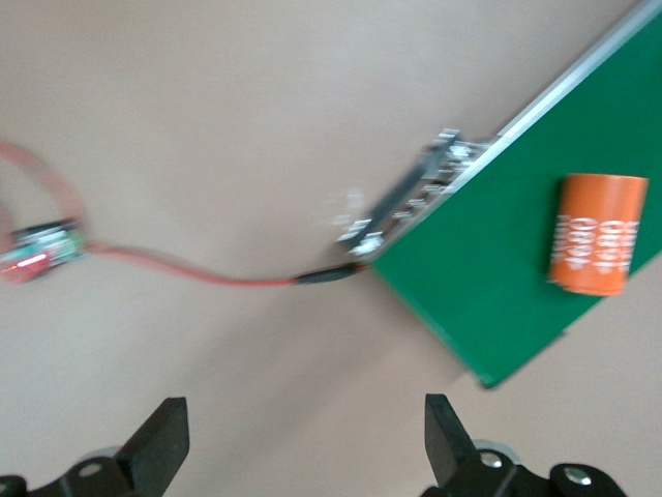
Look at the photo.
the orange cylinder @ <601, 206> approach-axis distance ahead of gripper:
11.7 centimeters
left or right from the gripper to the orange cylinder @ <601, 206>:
right
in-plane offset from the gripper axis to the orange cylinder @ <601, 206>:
right 19.3 centimeters and up 8.4 centimeters
